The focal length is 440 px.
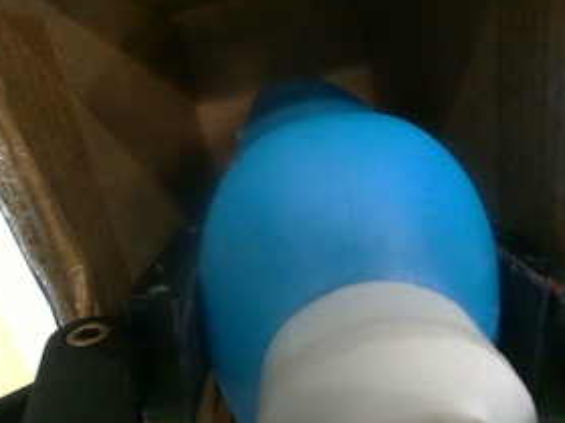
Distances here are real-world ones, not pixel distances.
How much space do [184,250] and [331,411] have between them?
0.050 m

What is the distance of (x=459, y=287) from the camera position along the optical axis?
0.074 meters

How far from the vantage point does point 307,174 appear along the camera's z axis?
7.6 cm

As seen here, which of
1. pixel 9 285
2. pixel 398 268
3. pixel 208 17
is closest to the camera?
pixel 398 268

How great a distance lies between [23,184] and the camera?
0.071 metres

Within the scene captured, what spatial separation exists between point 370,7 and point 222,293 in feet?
0.638

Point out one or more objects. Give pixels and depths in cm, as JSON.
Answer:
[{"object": "blue rubber bulb", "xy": [348, 228], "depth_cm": 7.1}]

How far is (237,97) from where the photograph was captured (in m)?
0.244

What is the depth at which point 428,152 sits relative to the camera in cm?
8.0

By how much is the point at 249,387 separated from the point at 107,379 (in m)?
0.025

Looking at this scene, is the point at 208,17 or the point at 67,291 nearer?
the point at 67,291

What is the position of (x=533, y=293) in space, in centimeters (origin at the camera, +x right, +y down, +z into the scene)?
(4.5, 1.5, 7.6)

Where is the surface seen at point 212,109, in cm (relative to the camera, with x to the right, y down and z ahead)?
(-3.8, -5.6, 24.5)

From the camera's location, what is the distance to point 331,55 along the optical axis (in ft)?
0.782

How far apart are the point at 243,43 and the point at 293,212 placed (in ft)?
0.614

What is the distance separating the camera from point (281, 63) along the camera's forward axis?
23.9 centimetres

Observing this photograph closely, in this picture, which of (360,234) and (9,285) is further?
(9,285)

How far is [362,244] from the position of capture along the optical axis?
7.0cm
